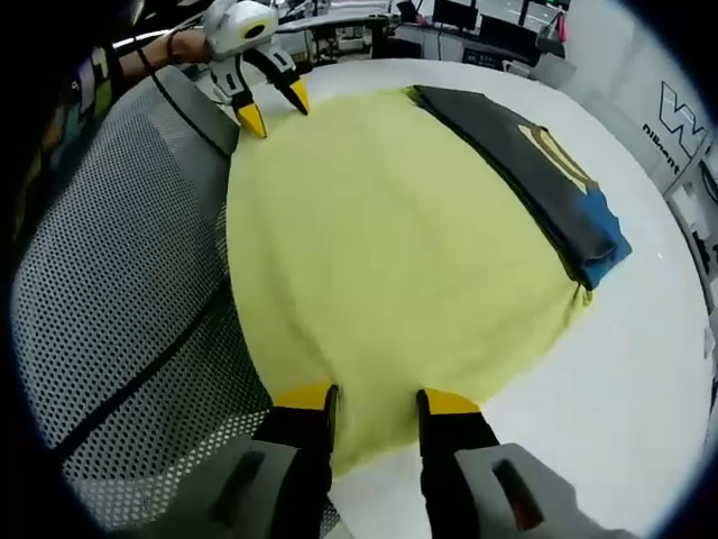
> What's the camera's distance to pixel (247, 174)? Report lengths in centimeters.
about 18.9 centimeters
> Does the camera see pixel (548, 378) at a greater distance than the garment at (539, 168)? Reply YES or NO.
NO
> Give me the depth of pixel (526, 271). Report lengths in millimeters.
about 147 millimeters
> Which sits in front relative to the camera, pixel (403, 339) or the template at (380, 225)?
pixel (403, 339)
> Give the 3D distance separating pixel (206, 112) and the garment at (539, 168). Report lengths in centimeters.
about 39.1 centimeters
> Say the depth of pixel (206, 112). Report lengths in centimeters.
about 17.5 centimeters
